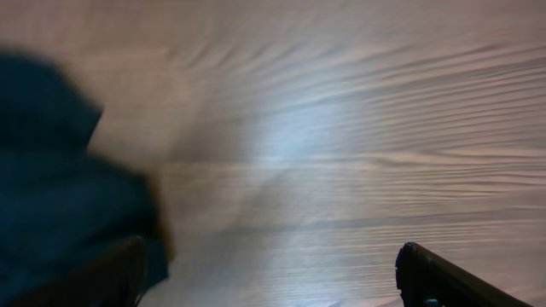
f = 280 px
the T-shirt @ <60, 196> lateral offset from jaws - left 20 cm
the T-shirt @ <60, 196> ahead of fingertips along the gripper's axis - 14 cm
